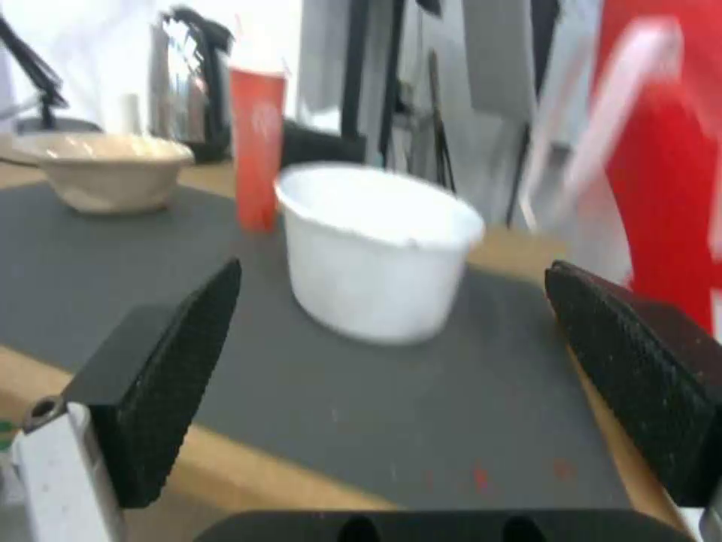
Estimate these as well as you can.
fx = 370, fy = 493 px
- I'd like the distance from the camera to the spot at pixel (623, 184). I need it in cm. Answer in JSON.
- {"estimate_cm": 26.9}
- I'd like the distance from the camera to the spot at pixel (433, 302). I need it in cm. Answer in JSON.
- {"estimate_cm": 36.7}
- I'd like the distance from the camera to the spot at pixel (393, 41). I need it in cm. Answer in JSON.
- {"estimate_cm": 136.9}
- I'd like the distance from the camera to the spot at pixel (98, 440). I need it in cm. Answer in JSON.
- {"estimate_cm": 6.6}
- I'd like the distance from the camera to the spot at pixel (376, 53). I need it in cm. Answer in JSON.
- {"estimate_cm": 129.0}
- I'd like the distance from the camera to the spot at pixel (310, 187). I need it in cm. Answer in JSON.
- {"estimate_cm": 47.9}
